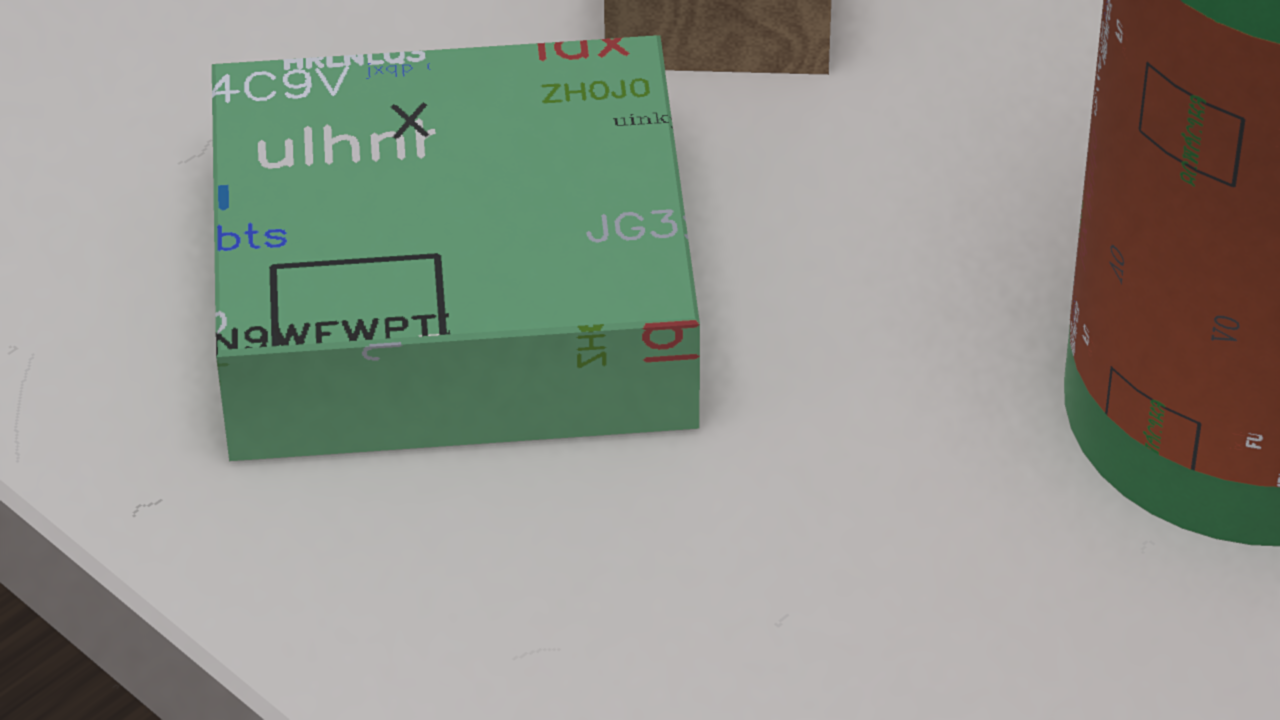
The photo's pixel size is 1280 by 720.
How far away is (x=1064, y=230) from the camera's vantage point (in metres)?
0.698

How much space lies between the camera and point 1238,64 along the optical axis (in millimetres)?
573

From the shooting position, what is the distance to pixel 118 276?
27.22 inches

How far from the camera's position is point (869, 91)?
0.724 meters

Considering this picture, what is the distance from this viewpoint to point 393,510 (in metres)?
0.652

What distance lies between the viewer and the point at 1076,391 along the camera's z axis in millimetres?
656

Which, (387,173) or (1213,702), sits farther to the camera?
(387,173)

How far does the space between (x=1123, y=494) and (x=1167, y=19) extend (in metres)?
0.105

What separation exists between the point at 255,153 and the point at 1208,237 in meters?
0.173

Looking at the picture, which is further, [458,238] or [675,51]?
[675,51]

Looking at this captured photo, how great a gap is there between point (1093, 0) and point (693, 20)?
0.081 meters

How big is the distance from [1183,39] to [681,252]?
0.112 metres

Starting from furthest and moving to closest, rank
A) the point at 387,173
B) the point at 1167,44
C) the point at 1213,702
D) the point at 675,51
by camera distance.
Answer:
the point at 675,51 → the point at 387,173 → the point at 1213,702 → the point at 1167,44

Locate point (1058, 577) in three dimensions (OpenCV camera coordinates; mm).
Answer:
(70, 36, 641)

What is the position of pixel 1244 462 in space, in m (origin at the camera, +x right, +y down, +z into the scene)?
(0.099, 0.017, 0.631)

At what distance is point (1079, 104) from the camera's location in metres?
0.721

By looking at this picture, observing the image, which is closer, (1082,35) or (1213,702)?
(1213,702)

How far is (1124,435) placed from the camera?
64.4cm

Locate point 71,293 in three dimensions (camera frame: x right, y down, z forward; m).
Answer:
(-0.102, -0.012, 0.688)

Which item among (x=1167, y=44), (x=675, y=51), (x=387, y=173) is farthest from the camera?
(x=675, y=51)

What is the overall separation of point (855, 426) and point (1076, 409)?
38 millimetres

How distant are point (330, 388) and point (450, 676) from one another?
0.183 feet

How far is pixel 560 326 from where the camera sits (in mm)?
643
